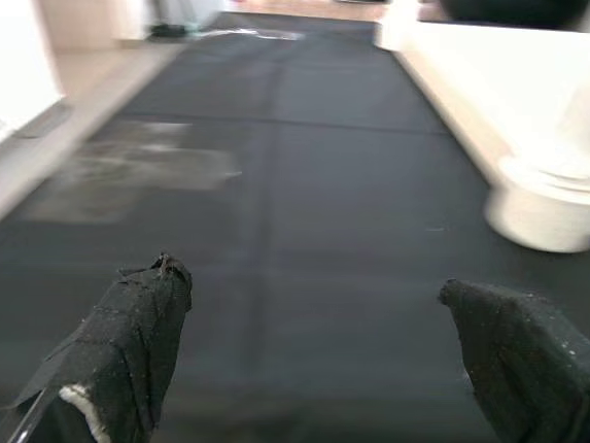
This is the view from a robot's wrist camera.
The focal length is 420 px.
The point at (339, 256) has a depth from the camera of 0.26 m.
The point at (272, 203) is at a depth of 0.30 m.
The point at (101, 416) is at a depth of 0.06 m.
